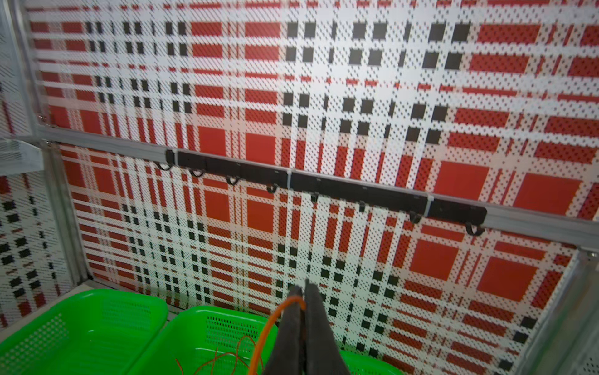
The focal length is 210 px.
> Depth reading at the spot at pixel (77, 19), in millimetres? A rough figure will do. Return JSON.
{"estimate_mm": 467}
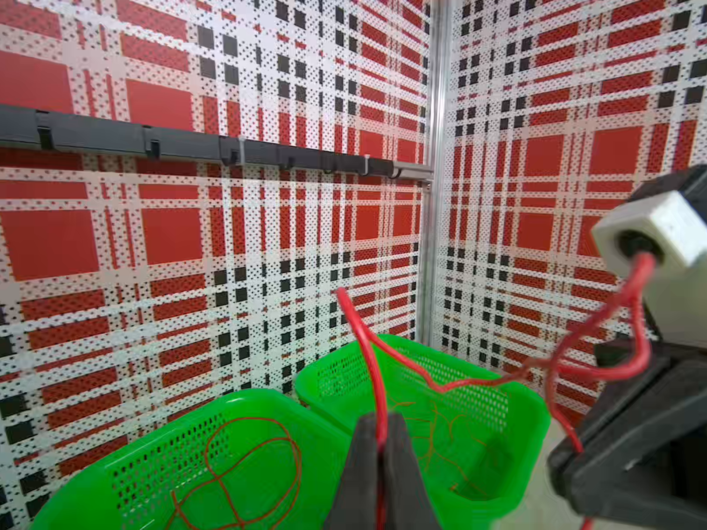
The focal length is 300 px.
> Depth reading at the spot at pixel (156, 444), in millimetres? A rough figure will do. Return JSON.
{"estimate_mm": 413}
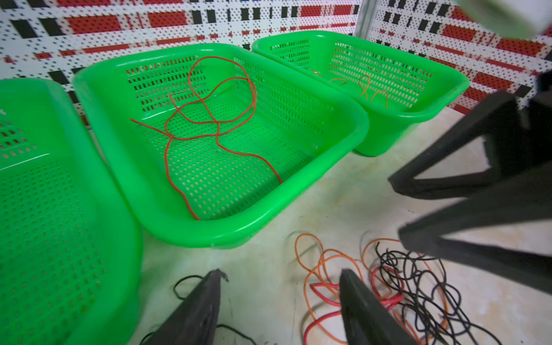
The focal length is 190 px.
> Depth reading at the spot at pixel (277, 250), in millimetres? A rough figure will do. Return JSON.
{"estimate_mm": 220}
